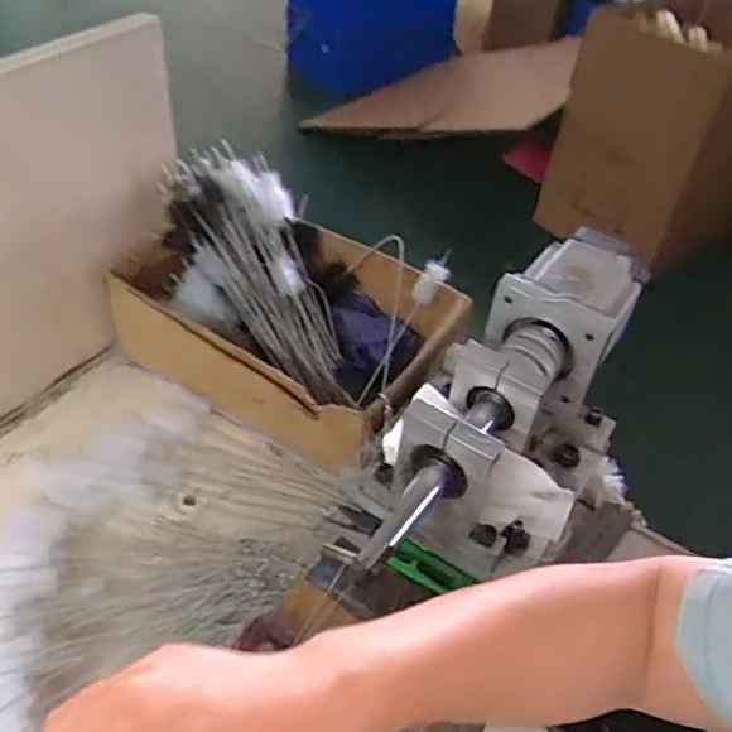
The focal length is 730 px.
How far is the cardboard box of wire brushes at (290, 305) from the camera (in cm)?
65.2
